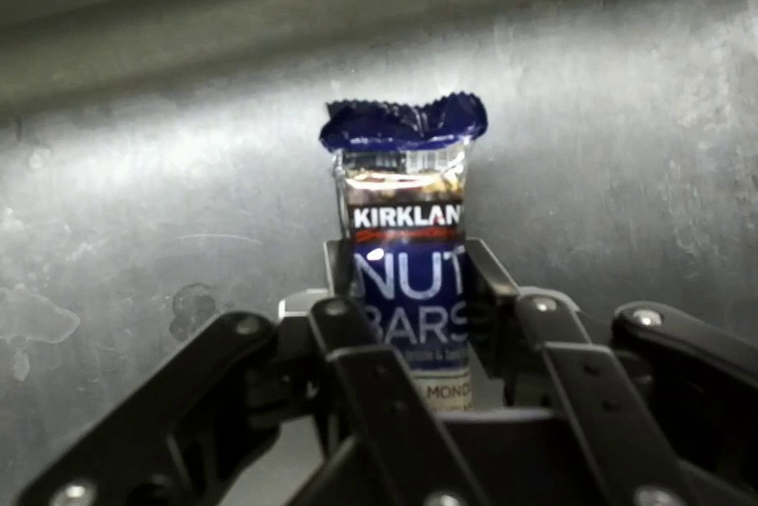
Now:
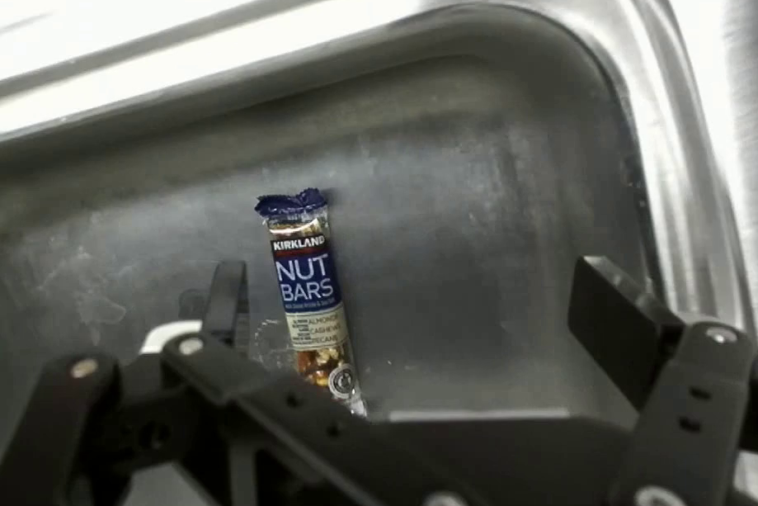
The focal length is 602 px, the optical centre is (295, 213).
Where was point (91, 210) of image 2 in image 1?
[31, 146]
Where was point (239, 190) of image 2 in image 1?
[288, 114]
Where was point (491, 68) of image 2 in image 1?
out of view
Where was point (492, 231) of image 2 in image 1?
[708, 190]
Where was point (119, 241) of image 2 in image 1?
[76, 199]
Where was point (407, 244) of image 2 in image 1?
[564, 211]
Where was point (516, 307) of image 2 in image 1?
[743, 317]
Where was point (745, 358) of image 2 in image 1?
on the gripper
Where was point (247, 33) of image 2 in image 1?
out of view
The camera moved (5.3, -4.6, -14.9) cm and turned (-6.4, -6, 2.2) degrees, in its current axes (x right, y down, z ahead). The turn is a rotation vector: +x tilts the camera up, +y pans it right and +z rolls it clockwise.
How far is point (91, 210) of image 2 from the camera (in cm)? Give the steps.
In image 1: (31, 146)
Lens distortion: small
Without the rotation = (31, 146) rotated by (6.4, 6, -2.2) degrees = (96, 90)
Parallax in y = 90 - 210 = -120 px
Pixels from centre = 90 - 213 = -123 px
Depth = (focal length * move down - pixels from centre * move ahead) / parallax = (602 * (-4.6) - (-123) * (-14.9)) / (-120) = (-2769.2 - 1832.7) / (-120) = -4601.9 / (-120) = 38.3 cm
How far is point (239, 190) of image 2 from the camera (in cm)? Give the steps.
In image 1: (288, 114)
Lens distortion: small
Without the rotation = (288, 114) rotated by (6.4, 6, -2.2) degrees = (347, 42)
Parallax in y = 42 - 190 = -148 px
Pixels from centre = 42 - 213 = -171 px
Depth = (focal length * move down - pixels from centre * move ahead) / parallax = (602 * (-4.6) - (-171) * (-14.9)) / (-148) = (-2769.2 - 2547.9) / (-148) = -5317.1 / (-148) = 35.9 cm
